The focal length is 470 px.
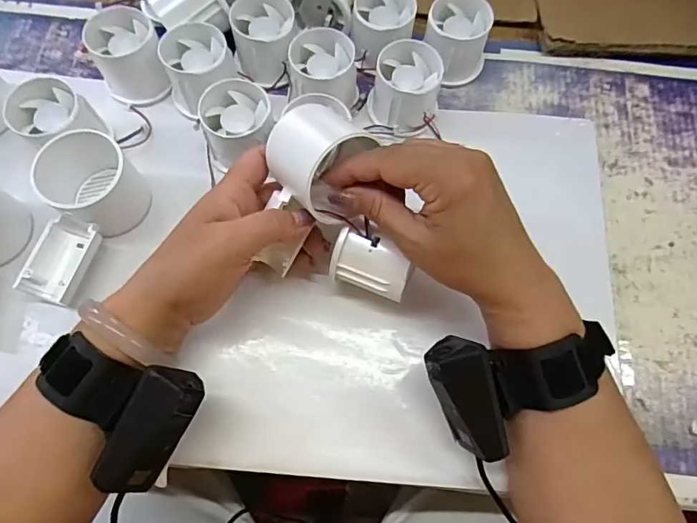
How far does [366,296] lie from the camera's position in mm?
347

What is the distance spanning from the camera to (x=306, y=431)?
31.1cm

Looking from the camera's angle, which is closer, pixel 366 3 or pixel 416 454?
pixel 416 454

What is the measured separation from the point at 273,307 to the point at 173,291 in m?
0.090

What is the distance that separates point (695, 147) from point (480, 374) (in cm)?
30.0

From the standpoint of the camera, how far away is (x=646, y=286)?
1.155 ft

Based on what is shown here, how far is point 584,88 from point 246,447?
39.8cm

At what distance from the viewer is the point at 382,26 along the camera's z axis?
38.2 cm

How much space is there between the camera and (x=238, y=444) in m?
0.310

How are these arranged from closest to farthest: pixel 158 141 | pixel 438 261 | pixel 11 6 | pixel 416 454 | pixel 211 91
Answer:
1. pixel 438 261
2. pixel 416 454
3. pixel 211 91
4. pixel 158 141
5. pixel 11 6

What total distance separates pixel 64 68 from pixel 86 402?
0.302 m

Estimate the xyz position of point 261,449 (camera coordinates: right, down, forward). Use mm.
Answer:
(-56, 122, 309)

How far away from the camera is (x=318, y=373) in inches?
12.91

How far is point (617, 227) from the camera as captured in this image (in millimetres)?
366

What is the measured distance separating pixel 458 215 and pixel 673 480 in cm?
24.3

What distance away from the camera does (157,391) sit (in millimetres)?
254

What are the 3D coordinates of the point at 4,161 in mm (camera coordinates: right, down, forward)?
(-276, -80, 385)

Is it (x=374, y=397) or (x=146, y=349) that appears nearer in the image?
(x=146, y=349)

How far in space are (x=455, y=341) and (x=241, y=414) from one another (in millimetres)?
150

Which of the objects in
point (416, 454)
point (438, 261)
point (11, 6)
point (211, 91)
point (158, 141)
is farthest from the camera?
point (11, 6)

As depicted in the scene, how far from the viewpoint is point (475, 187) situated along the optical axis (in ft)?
0.793

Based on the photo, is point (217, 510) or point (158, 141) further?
point (217, 510)

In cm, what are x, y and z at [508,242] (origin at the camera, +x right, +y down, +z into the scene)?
(8.7, -1.0, 25.4)
